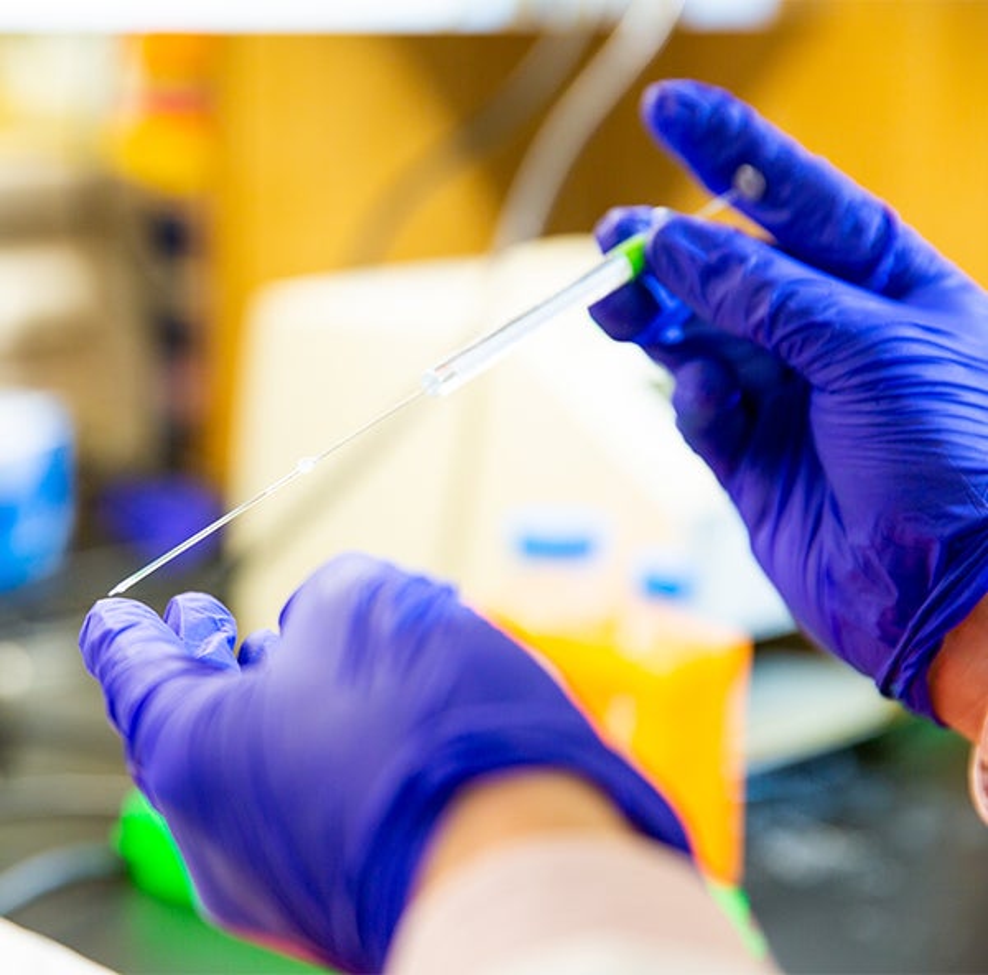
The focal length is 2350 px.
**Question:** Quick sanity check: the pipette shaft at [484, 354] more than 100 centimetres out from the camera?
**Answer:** no

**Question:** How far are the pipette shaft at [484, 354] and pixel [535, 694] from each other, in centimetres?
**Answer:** They're about 13.3 centimetres apart.

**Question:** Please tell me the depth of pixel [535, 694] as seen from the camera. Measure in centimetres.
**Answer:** Its depth is about 48.0 centimetres.

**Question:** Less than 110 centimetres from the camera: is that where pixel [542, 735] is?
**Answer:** yes

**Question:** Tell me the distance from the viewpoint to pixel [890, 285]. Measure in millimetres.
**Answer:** 659 millimetres from the camera.

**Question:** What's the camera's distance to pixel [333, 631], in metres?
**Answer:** Looks like 0.498 metres.

